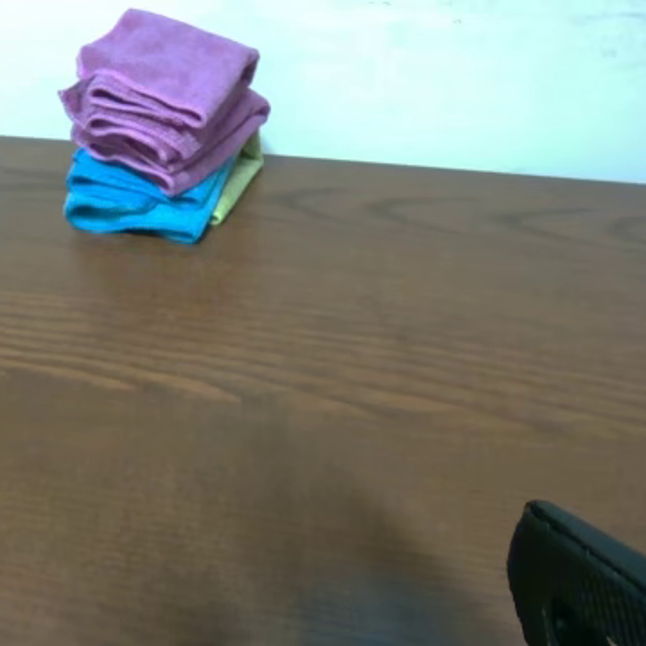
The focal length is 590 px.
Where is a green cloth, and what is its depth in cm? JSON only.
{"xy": [225, 203], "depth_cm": 49.5}
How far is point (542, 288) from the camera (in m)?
0.43
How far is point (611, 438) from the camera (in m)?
0.32
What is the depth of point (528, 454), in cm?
30.5
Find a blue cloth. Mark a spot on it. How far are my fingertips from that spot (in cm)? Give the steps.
Where the fingertips would meet: at (233, 530), depth: about 9.5 cm
Blue cloth: at (117, 203), depth: about 45.2 cm
Forward = object depth - fingertip depth = 45.2 - 9.5 = 35.7 cm
Right of the fingertips: about -9.4 cm
Down from the fingertips: about -12.7 cm
Straight-line distance = sqrt(forward^2 + right^2 + down^2) = sqrt(35.7^2 + (-9.4)^2 + (-12.7)^2) = 39.0 cm
